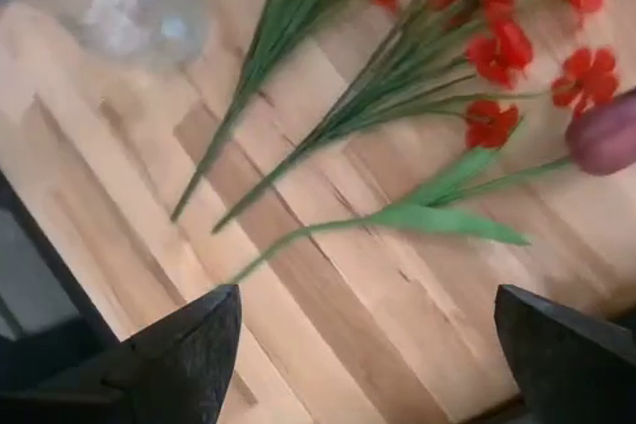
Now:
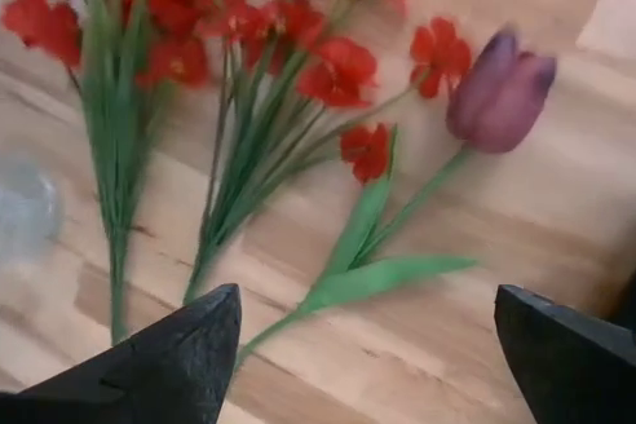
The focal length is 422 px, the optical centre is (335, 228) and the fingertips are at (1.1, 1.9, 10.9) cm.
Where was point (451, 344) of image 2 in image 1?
[469, 296]
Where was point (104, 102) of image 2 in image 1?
out of view
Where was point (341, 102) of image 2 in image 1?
[491, 76]
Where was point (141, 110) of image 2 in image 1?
[319, 0]
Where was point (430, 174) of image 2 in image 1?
[526, 166]
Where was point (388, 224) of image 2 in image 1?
[471, 188]
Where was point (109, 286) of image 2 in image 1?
[214, 130]
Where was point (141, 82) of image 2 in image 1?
out of view
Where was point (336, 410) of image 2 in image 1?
[351, 304]
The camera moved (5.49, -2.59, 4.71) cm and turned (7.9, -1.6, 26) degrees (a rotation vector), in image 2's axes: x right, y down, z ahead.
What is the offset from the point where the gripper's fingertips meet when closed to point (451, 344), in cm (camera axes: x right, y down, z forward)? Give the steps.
In image 1: (469, 296)
Lens distortion: small
Corrected for the turn = (469, 296) rotated by (-7.9, 1.6, -26) degrees = (515, 285)
Shift in x = 515 - 451 = 64 px
Pixels from centre = 515 - 335 = 180 px
Depth = (focal length · move right - pixels from centre · move ahead) / shift = (422 · 5.49 - 180 · 4.71) / 64 = (2316.78 - 847.8) / 64 = 1468.98 / 64 = 23.0 cm
Right of the camera = (x - centre x) · depth / focal length = (451 - 335) · 23.0 / 422 = 6.3 cm
Down from the camera = (y - centre y) · depth / focal length = (344 - 228) · 23.0 / 422 = 6.3 cm
Offset = (right, down, depth) - fingertips = (6.3, 6.3, 23.0) - (1.1, 1.9, 10.9) = (5.2, 4.4, 12.1) cm
Between the fingers? no
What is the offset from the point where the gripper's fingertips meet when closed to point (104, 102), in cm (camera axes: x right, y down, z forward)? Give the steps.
In image 1: out of view, so can't triangulate
Depth by eye ≈ 24.7 cm
Right of the camera ≈ -13.7 cm
Down from the camera ≈ -7.5 cm
Offset = (right, down, depth) - fingertips = (-13.7, -7.5, 24.7) - (1.1, 1.9, 10.9) = (-14.8, -9.4, 13.8) cm
Between the fingers? no
